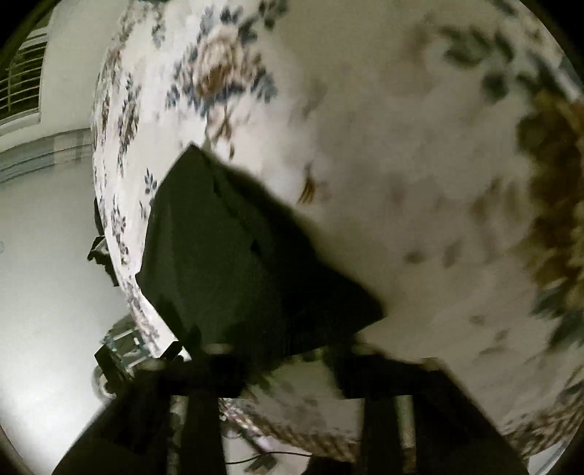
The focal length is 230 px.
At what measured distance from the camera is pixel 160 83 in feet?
0.891

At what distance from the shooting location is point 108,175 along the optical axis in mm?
569

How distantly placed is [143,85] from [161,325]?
60.6 cm

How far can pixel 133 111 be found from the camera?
0.357m

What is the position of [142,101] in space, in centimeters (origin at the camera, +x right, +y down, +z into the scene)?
(-31.3, -30.5, 32.2)

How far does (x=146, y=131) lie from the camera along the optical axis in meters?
0.327

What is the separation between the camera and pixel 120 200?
1.646ft

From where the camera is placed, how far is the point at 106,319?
4.834ft

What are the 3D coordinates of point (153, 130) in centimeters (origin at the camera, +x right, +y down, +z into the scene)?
(-24.8, -20.8, 30.9)

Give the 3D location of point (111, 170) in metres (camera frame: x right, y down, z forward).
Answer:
(-0.595, -0.248, 0.535)

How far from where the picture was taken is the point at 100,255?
130.1 centimetres

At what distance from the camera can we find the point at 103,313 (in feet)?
4.803

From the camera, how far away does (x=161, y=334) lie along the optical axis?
554mm

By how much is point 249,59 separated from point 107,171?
0.740m

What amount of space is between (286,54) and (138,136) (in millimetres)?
386
